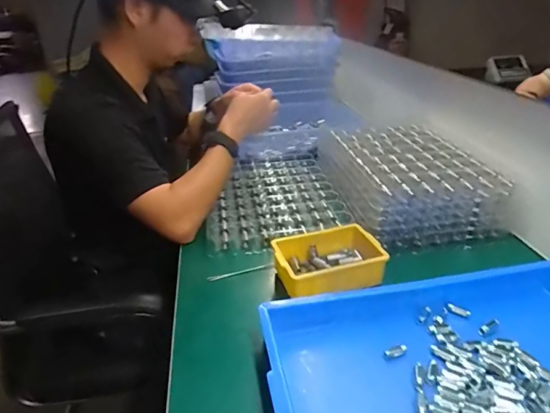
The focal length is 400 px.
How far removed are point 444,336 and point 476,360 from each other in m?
0.044

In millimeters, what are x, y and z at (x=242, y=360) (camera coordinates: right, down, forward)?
(-39, 186, 482)

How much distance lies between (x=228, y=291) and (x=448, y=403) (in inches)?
12.40

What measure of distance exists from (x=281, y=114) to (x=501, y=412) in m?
0.986

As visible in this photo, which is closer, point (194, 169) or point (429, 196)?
point (429, 196)

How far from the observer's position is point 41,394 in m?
0.854

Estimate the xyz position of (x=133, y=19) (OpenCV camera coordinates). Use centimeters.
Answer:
(-25.3, -33.4, 71.4)

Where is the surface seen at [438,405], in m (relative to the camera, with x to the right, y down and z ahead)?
(0.166, 0.202, 0.406)

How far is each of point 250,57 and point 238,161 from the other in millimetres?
391

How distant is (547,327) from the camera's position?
0.494m

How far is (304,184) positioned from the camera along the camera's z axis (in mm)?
856

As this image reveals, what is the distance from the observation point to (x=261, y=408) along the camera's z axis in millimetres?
422

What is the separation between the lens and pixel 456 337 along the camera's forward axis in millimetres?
489

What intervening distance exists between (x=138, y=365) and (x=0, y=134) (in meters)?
0.699

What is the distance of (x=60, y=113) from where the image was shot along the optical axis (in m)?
0.738

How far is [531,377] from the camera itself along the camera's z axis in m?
0.432

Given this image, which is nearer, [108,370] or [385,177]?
[385,177]

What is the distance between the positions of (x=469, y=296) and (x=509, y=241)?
0.199 meters

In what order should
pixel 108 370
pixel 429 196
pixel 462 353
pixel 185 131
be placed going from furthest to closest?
1. pixel 185 131
2. pixel 108 370
3. pixel 429 196
4. pixel 462 353

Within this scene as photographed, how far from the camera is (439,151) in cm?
76.0

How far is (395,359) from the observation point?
45.7 cm

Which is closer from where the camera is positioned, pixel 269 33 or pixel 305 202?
pixel 305 202

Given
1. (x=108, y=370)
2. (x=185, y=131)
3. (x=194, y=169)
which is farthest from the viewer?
(x=185, y=131)
